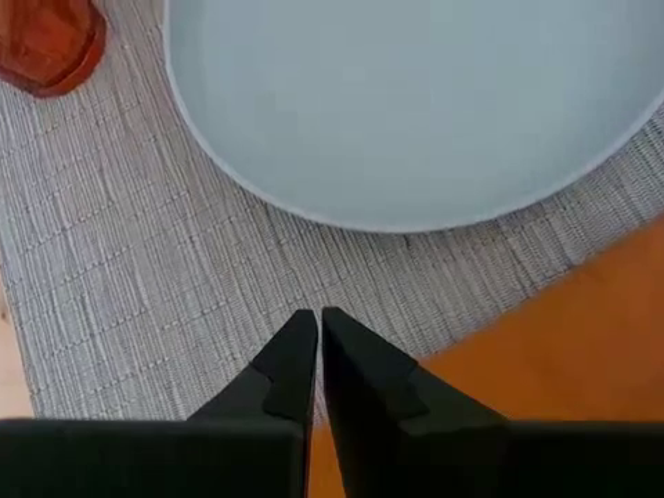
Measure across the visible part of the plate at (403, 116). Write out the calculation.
Real span: about 16.5 cm
Edges: (183, 116), (649, 116)
Span in the image = 649 - 183 = 466 px
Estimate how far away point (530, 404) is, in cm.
14.7
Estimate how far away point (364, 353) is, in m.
0.080
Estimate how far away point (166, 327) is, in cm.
20.3
